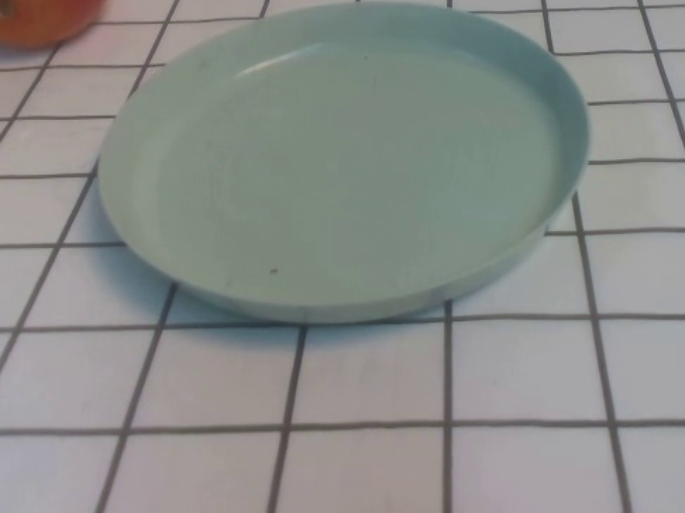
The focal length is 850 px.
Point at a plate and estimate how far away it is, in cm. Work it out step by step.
Position in the image: (355, 161)
Endpoints: (100, 184), (588, 142)
Span in the image = √((588 − 100)² + (184 − 142)²) = 490 px
True span ≈ 18.6 cm
Depth = focal length × true span / span in the image = 850 × 18.6 / 490 = 32.3 cm
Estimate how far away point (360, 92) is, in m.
0.385
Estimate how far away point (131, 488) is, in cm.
24.9
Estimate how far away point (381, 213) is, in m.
0.327
